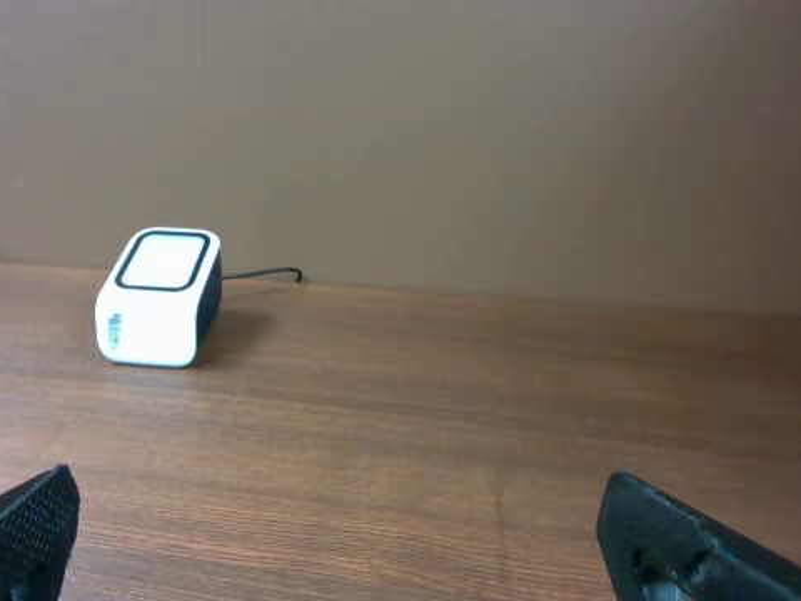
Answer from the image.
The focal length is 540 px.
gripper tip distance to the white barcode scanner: 393 mm.
